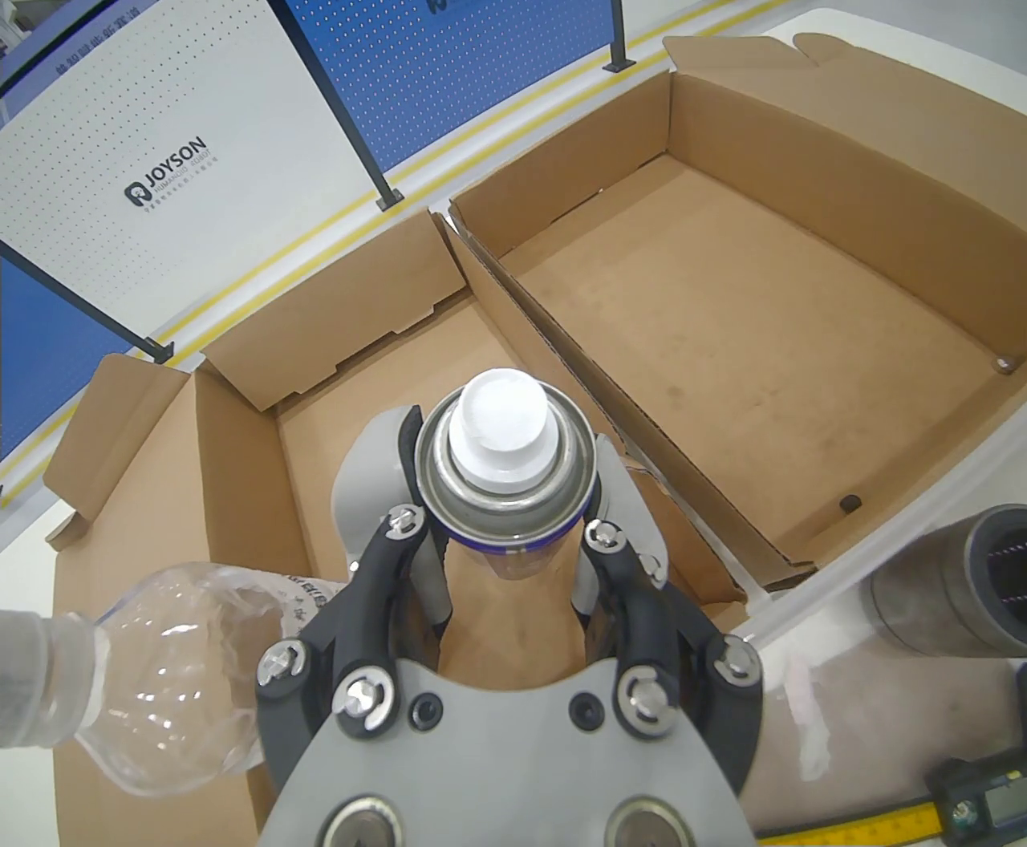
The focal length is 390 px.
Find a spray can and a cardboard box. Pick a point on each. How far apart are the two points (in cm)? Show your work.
Spray can: pixel (504, 457), depth ≈ 8.6 cm
Cardboard box: pixel (772, 254), depth ≈ 26.4 cm
Gap in the image plane ≈ 23.4 cm
Depth gap = 26.4 - 8.6 = 17.8 cm
Distance = sqrt(gap in the image plane^2 + depth gap^2) = sqrt(23.4^2 + 17.8^2) = 29.4 cm
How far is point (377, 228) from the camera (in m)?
1.914
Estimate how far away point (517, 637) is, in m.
0.208
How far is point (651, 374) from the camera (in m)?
0.252
